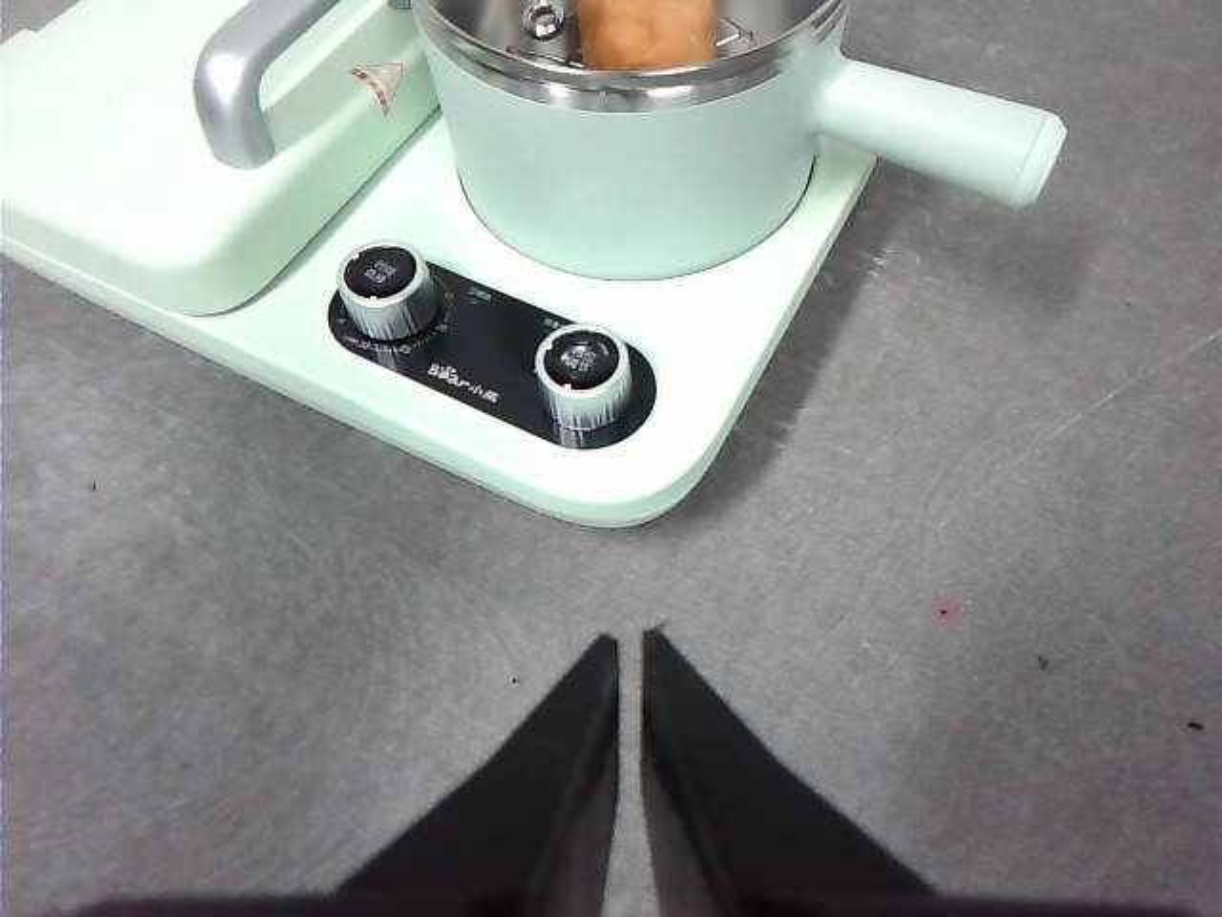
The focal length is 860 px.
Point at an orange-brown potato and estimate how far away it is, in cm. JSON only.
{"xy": [625, 33], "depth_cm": 30.0}
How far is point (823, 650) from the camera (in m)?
0.319
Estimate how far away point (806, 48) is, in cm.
28.1
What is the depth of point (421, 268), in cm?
31.9
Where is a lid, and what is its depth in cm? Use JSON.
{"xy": [125, 205], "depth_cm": 32.2}
